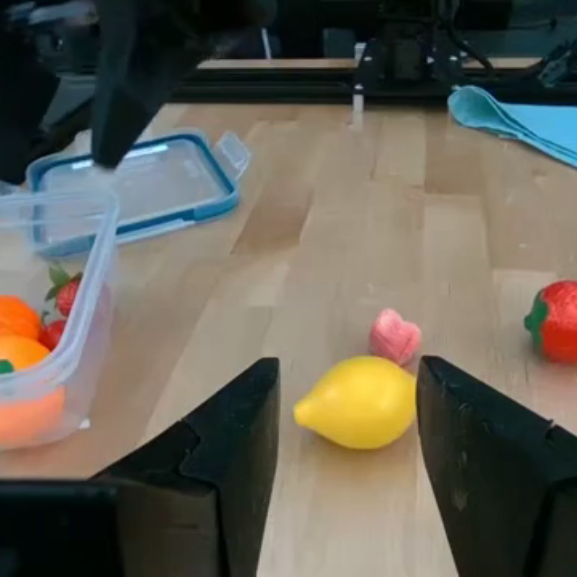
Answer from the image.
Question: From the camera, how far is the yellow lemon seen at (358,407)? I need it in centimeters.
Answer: 23.4

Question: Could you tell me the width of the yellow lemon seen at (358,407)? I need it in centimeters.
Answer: 4.6

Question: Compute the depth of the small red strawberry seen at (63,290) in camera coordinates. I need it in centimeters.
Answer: 31.8

